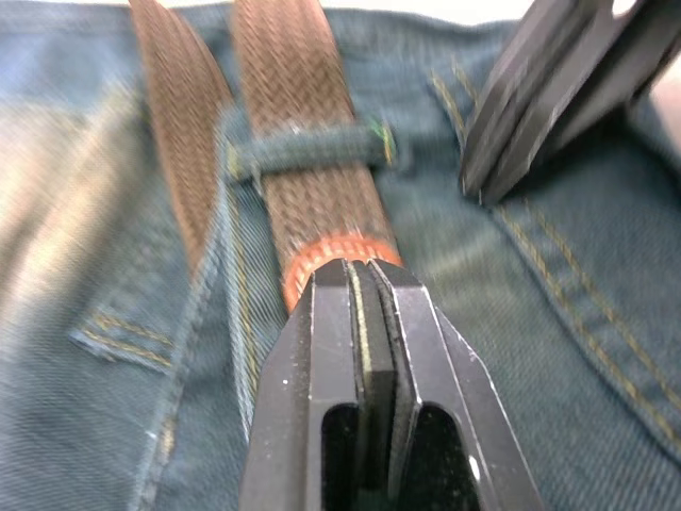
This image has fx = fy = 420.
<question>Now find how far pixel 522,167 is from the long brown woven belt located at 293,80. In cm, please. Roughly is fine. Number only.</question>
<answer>7</answer>
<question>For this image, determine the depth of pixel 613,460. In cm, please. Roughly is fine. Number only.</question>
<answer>8</answer>
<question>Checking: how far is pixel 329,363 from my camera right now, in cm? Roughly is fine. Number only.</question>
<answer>6</answer>
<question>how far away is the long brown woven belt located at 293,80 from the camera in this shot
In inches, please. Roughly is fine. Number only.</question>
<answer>5</answer>
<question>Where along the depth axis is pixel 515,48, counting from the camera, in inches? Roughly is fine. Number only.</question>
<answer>4</answer>
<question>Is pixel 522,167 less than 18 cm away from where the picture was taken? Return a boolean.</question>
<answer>true</answer>
